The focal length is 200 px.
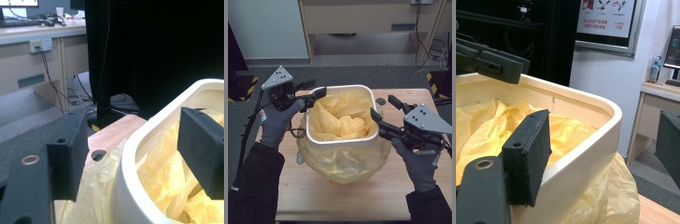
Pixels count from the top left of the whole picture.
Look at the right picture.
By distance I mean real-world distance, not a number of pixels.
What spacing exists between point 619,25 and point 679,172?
5.158ft

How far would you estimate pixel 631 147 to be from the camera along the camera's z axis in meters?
1.640

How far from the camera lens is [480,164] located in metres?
0.070

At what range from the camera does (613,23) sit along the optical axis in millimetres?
1492

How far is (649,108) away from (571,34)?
2.638 feet

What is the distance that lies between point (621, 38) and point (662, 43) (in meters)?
0.358

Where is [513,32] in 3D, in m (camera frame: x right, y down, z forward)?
(-0.379, -0.561, 1.462)

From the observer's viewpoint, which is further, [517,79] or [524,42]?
[524,42]

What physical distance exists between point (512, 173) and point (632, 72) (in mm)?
1539

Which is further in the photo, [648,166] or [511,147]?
[648,166]

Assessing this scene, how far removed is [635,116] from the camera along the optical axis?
61.04 inches

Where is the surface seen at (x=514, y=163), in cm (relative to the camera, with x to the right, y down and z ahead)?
(-1.8, 1.8, 7.1)

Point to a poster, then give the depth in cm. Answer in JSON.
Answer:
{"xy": [606, 18], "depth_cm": 151.5}

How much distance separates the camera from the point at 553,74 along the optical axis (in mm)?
1642

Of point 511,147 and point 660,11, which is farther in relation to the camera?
point 660,11

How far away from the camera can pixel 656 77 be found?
1479 mm

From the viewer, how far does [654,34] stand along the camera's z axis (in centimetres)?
136.6

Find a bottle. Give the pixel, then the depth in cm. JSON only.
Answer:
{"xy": [655, 69], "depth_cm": 145.5}

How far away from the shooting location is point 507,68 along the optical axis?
0.212m
